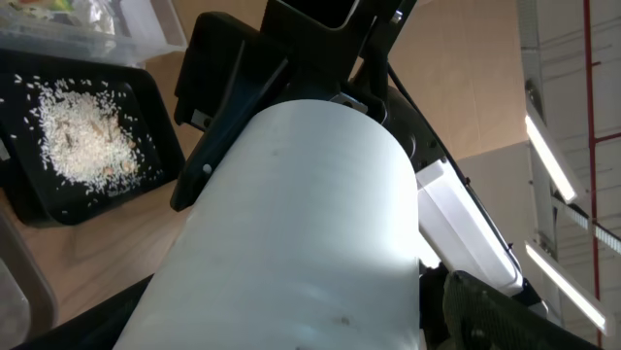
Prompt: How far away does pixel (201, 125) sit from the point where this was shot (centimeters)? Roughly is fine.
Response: 18 cm or so.

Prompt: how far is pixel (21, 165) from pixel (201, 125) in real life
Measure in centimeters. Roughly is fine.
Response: Straight line: 25 cm.

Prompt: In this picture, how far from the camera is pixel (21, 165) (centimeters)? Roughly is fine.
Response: 30 cm from the camera.

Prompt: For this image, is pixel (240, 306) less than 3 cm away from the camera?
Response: No.

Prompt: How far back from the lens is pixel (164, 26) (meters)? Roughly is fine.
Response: Looks like 0.54 m.

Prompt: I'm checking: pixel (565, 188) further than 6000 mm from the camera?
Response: No.

